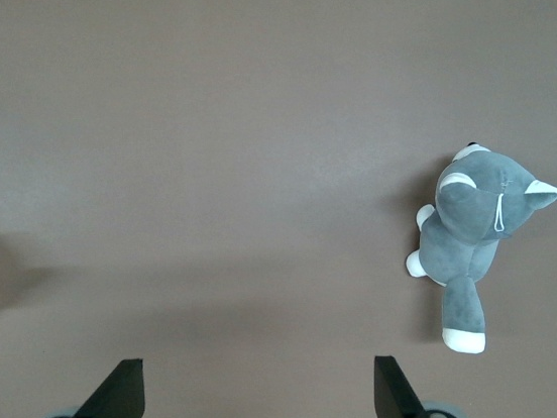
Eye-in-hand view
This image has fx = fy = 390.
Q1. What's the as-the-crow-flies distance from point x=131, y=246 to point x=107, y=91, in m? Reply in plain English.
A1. Looks like 0.244 m.

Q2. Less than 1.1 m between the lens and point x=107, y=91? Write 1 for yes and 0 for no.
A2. 1

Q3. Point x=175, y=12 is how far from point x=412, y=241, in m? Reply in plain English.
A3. Best guess: 0.508 m.

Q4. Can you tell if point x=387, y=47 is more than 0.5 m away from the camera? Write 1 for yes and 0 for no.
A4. 1

